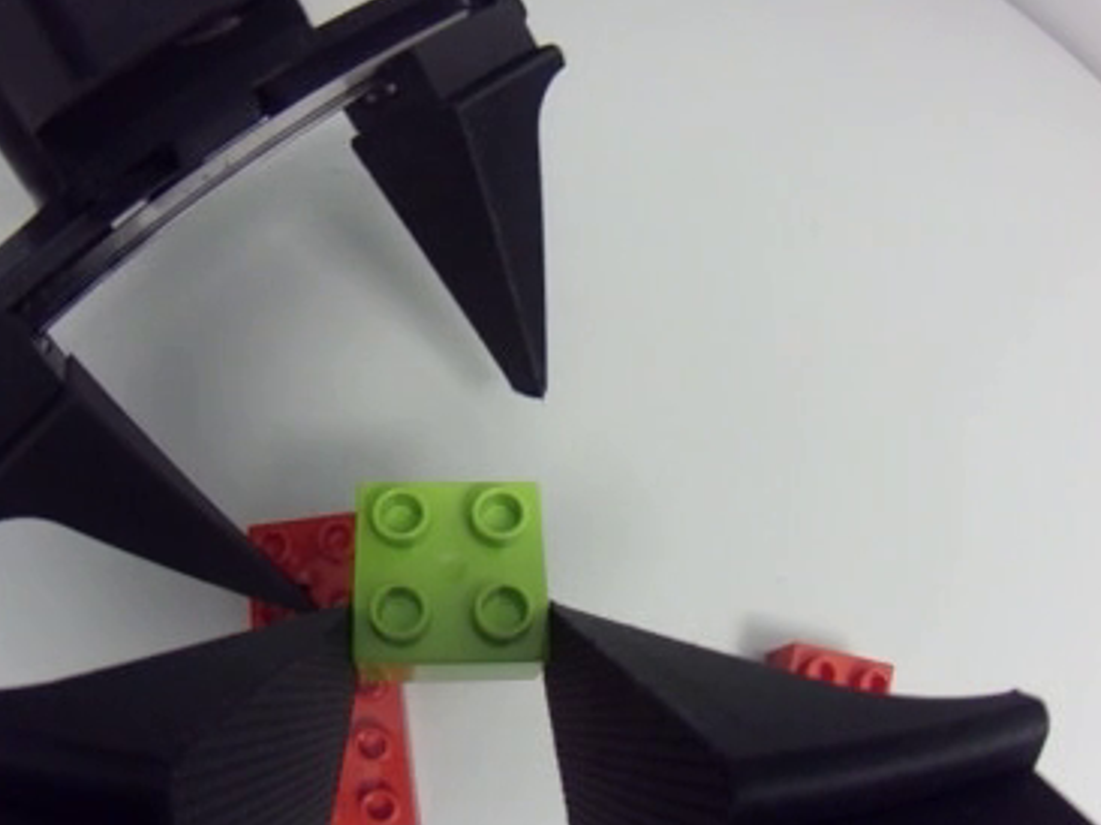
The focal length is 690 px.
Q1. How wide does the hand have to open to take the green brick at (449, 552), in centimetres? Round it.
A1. 3 centimetres

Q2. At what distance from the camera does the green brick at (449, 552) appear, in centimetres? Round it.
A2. 11 centimetres

